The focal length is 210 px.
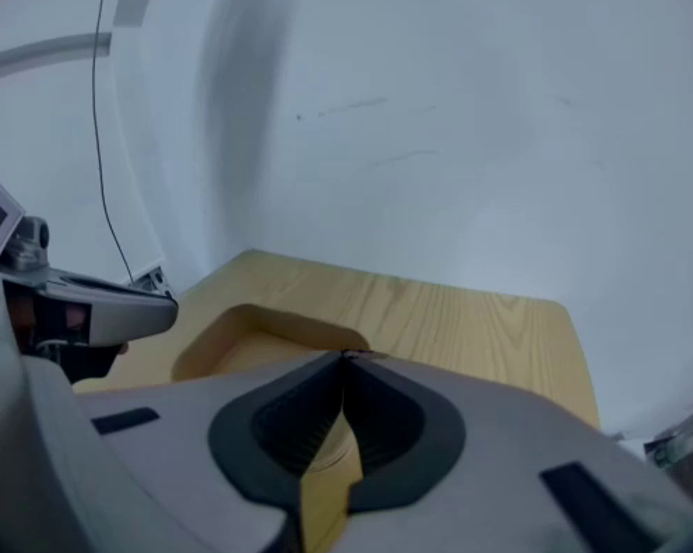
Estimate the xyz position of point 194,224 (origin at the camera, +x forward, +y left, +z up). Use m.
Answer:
(0.537, 0.457, 0.146)

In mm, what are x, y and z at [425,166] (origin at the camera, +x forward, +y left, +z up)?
(216, -93, 125)

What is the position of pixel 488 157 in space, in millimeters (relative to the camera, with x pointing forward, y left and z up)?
(179, -154, 124)

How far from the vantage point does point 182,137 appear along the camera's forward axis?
0.366 metres

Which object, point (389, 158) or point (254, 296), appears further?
point (254, 296)

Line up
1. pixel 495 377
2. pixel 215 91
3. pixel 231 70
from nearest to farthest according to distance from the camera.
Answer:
pixel 495 377, pixel 231 70, pixel 215 91

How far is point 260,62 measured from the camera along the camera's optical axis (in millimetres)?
207

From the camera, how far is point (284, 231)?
37.7cm

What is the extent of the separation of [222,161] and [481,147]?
447mm

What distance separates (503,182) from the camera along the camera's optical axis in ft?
0.608

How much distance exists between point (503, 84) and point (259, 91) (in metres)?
0.333

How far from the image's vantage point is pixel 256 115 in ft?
0.869

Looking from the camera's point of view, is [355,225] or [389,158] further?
[355,225]

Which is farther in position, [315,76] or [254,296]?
[254,296]

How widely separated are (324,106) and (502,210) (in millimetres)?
256

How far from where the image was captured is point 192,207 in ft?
1.632

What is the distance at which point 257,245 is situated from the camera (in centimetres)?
43.8

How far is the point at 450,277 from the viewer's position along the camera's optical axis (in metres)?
0.279

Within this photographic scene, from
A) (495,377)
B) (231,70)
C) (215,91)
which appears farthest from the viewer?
(215,91)

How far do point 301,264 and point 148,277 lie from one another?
2.106 ft

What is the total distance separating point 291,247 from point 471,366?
34.0cm

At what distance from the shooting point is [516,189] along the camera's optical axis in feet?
0.599

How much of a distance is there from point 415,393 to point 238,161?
0.434 metres
